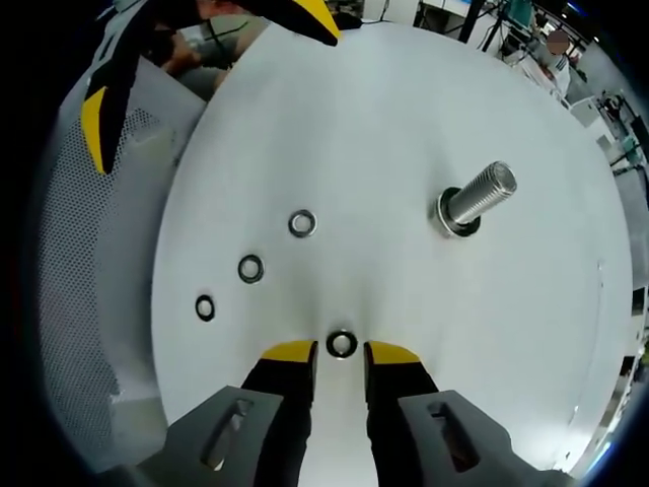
> To keep the large bolt at [458, 210] from colliding with the small washer at [302, 213], which sideways direction in the image should it not be moved, right or left?
left
> From the camera's view, would pushing the large bolt at [458, 210] on its left side make it slide toward the small washer at [302, 213]?
no
